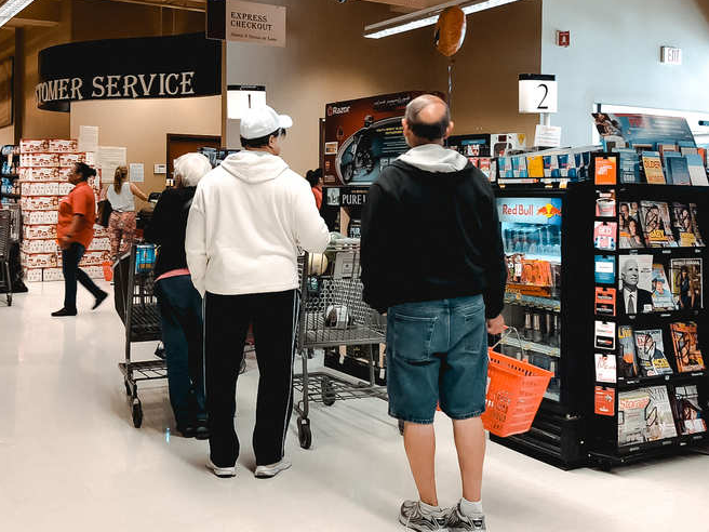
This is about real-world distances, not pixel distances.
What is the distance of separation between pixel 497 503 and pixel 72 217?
669 cm

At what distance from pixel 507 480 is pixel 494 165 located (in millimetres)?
1794

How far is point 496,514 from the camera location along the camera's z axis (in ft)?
11.5

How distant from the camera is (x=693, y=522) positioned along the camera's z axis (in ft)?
11.2

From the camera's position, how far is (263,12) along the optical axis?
31.0 feet

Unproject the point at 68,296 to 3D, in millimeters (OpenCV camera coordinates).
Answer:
(-3179, 343, 8968)

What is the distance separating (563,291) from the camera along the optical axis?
4.08m

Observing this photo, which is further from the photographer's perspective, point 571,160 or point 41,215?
point 41,215

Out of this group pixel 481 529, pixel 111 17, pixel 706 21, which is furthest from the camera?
pixel 111 17

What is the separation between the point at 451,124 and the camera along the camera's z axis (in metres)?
3.27

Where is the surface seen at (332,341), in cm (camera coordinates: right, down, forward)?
(-13, 44, 467)

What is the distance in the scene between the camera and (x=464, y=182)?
3166 mm

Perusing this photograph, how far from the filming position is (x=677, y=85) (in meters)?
11.6

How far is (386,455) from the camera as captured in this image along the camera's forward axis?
4.30 metres

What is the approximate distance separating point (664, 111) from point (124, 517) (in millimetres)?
10311

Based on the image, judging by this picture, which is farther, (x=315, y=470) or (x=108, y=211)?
(x=108, y=211)

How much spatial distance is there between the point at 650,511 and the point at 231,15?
7479mm

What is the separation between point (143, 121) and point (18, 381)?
33.0 ft

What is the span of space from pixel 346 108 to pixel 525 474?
169 inches

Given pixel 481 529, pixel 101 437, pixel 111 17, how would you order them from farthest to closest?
1. pixel 111 17
2. pixel 101 437
3. pixel 481 529

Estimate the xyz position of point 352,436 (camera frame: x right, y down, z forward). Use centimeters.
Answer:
(-1, 98, 465)

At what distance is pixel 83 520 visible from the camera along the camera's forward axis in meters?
3.39

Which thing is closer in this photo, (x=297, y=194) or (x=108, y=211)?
(x=297, y=194)
